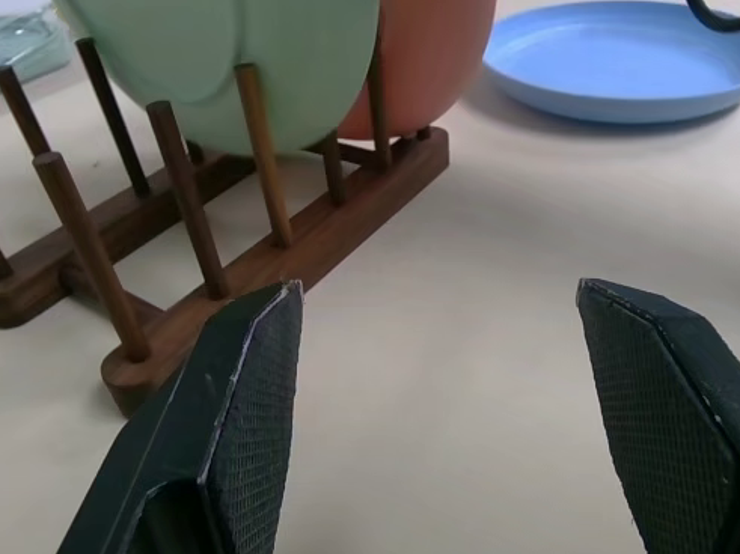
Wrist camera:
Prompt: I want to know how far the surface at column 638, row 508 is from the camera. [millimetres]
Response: About 82 millimetres.

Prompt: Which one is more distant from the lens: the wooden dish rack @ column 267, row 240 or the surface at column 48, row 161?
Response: It would be the wooden dish rack @ column 267, row 240.

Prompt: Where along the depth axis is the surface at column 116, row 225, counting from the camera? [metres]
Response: 0.286 metres.

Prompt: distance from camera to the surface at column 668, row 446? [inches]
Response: The camera is 2.8 inches from the surface at column 668, row 446.

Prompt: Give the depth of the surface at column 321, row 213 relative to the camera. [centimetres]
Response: Around 27.1 centimetres.

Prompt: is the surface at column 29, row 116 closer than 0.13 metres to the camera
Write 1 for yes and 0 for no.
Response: 0

